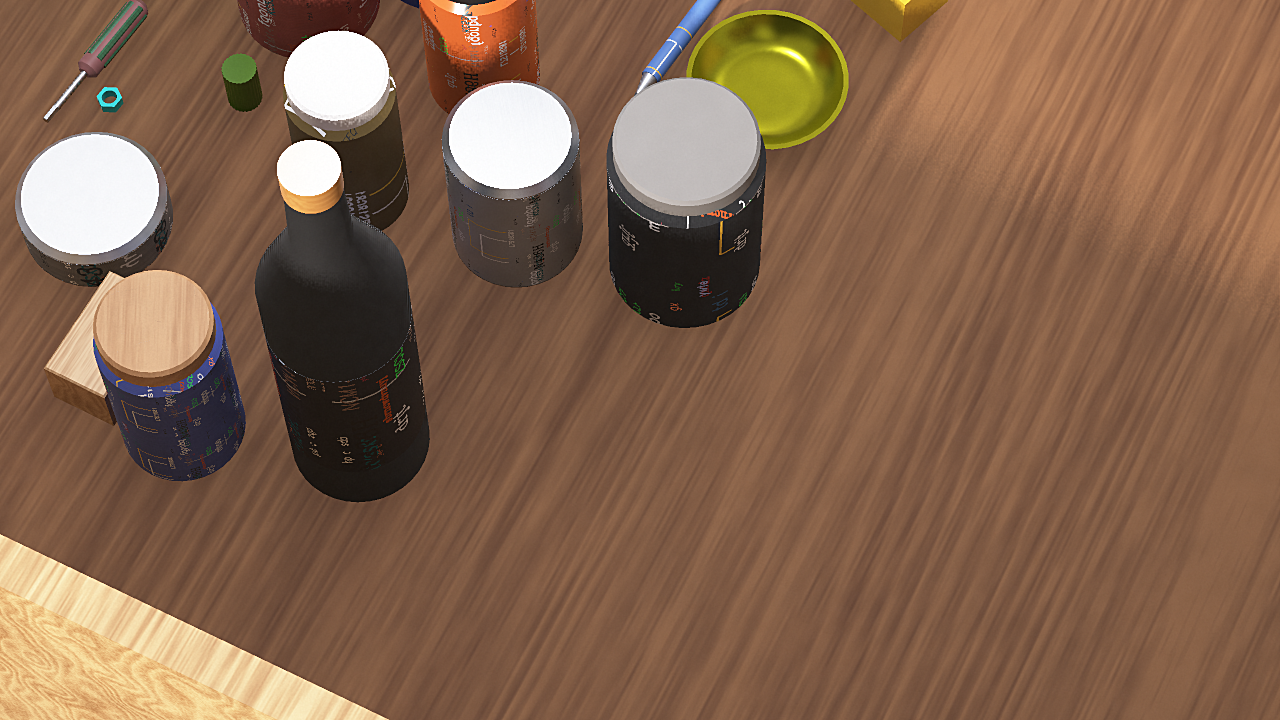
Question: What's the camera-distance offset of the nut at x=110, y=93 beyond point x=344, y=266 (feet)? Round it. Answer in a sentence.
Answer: The gap is 1 ft.

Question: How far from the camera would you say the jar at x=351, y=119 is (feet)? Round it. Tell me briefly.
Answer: Depth: 6 ft.

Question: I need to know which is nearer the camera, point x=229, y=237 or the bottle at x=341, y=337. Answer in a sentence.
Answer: That's the bottle at x=341, y=337.

